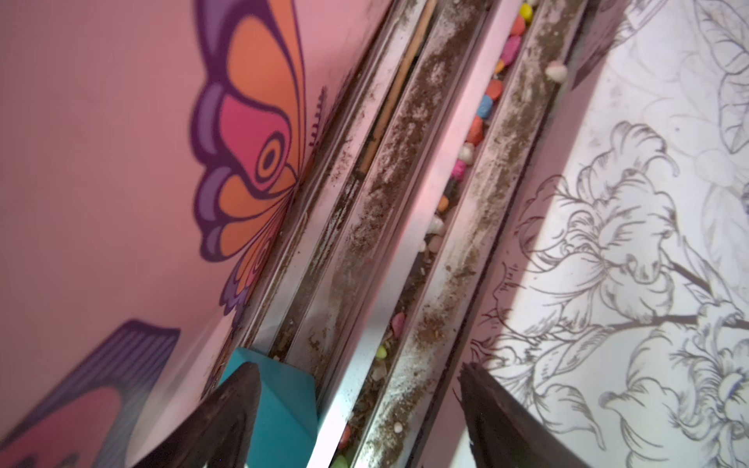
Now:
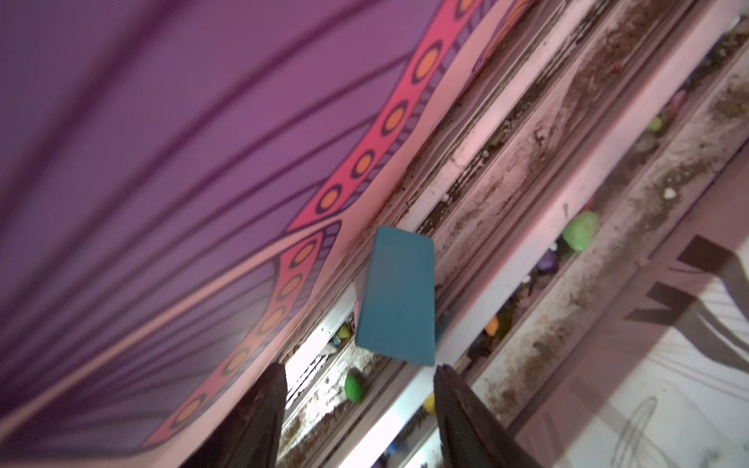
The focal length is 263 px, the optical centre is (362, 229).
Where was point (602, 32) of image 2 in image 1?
[335, 263]
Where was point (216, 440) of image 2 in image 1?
on the gripper
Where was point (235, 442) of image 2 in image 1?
on the gripper
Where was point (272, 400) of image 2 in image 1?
on the gripper
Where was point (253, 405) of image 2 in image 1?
on the gripper
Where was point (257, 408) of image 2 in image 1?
on the gripper
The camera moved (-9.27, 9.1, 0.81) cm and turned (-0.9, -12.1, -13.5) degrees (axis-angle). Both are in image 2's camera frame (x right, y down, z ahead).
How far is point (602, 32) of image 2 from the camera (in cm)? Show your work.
Same point in image 1: (335, 263)
Lens distortion: small, but non-square pixels can throw off triangulation
Depth by eye: about 11.2 cm
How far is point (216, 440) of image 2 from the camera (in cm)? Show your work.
Same point in image 1: it moves with the camera, so can't triangulate
Depth by eye: about 6.1 cm
